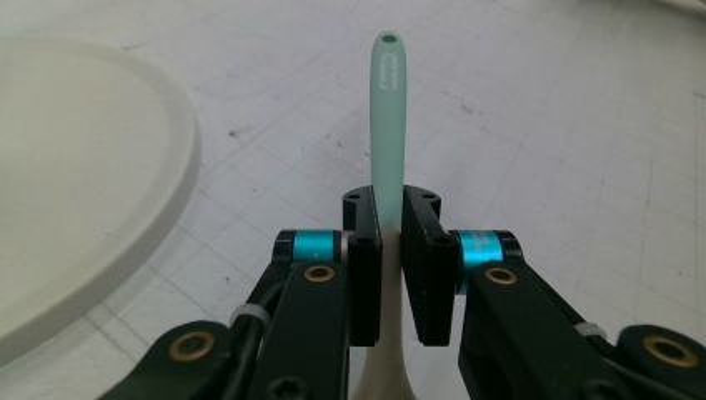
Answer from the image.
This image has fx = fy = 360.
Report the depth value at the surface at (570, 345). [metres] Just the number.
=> 0.052
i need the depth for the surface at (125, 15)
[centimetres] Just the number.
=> 27.3
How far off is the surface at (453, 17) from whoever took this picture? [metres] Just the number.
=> 0.329
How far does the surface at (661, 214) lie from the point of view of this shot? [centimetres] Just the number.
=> 19.2
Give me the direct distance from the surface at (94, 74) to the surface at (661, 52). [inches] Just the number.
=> 17.6
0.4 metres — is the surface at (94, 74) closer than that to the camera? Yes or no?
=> Yes
